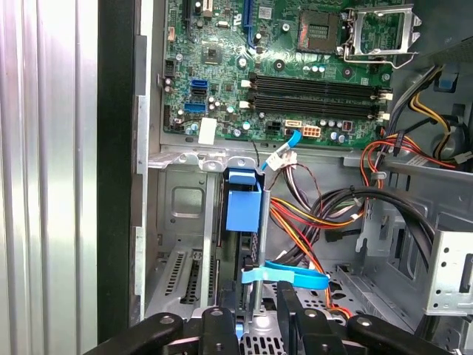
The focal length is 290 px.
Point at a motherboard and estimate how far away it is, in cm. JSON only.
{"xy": [259, 66], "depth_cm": 30.9}
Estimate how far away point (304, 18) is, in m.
0.30
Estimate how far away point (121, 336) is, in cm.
9.1
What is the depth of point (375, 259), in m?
0.33
